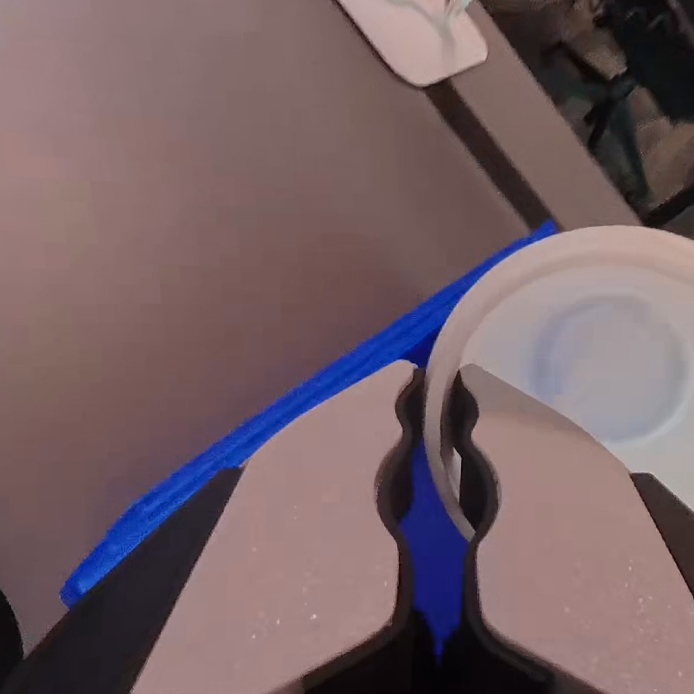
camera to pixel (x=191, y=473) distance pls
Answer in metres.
About 0.196 metres from the camera.

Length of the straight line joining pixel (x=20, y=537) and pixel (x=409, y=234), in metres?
Straight line: 0.302 metres.

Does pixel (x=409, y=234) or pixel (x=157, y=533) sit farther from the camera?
I'd go with pixel (x=409, y=234).

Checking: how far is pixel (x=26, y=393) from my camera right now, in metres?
The depth is 0.280 metres.

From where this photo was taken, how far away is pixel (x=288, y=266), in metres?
About 0.382 metres.

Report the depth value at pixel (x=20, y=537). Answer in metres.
0.253 metres.

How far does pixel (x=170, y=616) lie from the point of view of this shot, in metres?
The depth is 0.073 metres.

